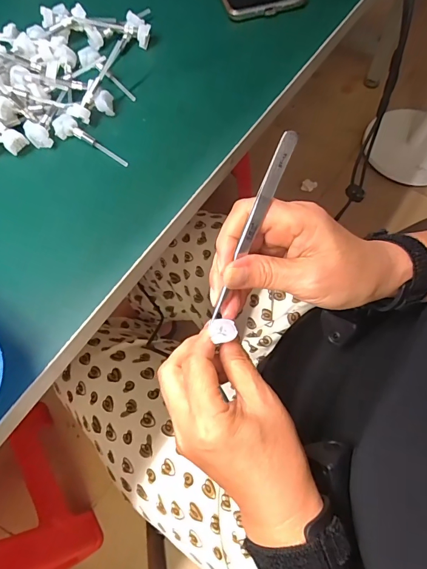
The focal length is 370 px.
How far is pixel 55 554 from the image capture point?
669 mm

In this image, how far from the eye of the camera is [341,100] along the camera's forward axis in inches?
46.10

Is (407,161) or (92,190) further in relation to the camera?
(407,161)

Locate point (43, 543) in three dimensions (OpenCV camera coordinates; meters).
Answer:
(-0.294, 0.448, 0.648)

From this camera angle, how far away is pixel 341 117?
1167mm

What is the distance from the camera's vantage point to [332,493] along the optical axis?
0.846 feet

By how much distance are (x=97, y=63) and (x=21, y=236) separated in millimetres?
171

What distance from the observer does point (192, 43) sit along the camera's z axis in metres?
0.346

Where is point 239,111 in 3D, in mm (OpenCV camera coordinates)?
(23, -152, 329)

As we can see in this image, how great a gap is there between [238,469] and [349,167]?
121.1cm

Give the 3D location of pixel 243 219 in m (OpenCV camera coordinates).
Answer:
(0.019, -0.040, 0.232)

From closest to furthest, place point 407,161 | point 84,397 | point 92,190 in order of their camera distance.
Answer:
point 92,190 < point 84,397 < point 407,161

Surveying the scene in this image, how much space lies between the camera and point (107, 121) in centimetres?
31.6

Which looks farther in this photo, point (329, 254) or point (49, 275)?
point (49, 275)

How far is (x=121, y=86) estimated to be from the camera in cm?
32.5

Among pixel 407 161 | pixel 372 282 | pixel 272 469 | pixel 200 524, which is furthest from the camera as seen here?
pixel 407 161

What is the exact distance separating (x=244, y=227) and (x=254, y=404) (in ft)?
0.368

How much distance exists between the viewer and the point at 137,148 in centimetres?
30.4

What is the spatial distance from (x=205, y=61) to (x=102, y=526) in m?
0.917

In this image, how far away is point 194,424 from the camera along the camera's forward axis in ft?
0.725

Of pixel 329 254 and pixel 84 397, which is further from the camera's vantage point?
pixel 84 397

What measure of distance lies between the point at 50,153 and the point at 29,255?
3.51 inches

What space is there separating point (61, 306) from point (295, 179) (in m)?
1.074
